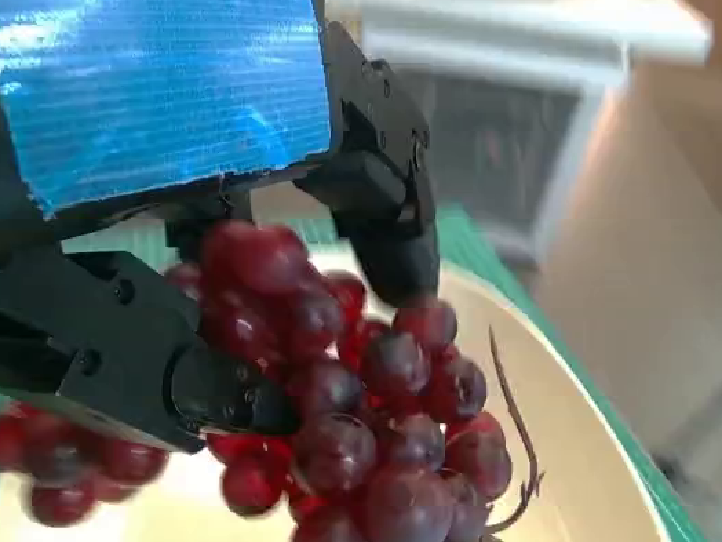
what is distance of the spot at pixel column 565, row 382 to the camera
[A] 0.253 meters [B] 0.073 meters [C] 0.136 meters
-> [A]
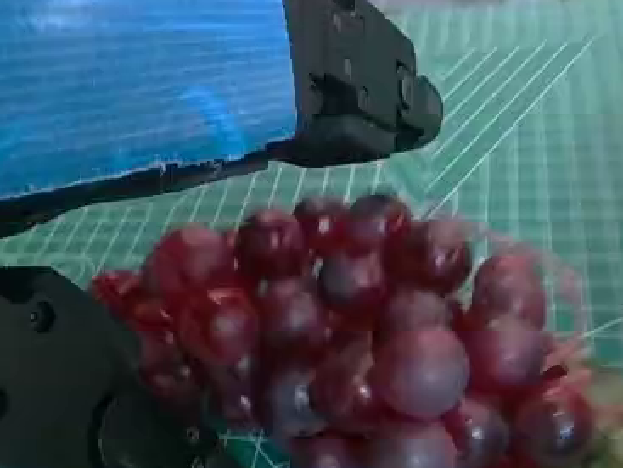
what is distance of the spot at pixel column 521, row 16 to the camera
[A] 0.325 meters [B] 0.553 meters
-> [A]
